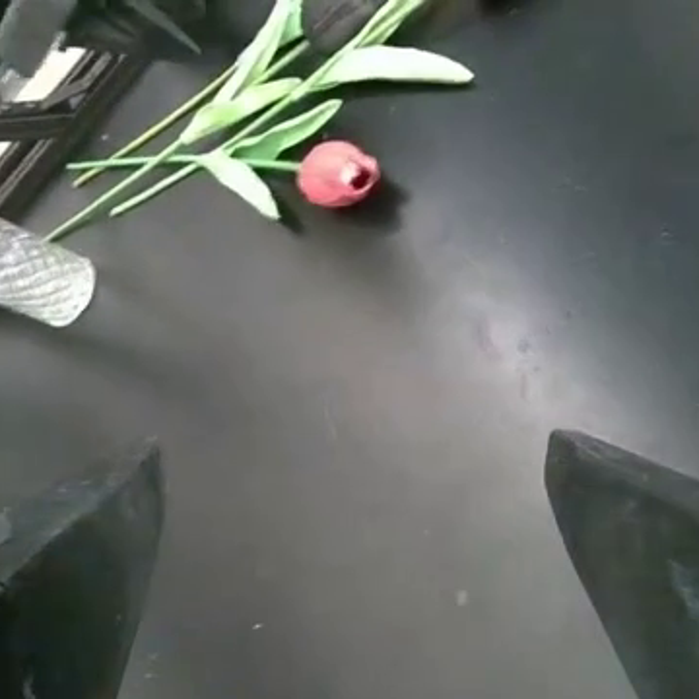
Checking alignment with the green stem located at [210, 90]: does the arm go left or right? Left.
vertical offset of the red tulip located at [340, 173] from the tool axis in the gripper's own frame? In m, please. Up 0.03 meters.
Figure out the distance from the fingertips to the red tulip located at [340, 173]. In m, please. 0.22 meters.
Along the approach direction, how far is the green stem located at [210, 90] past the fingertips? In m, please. 0.39 meters.
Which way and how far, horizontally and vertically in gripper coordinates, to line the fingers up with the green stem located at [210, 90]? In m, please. Left 0.08 meters / up 0.07 meters.
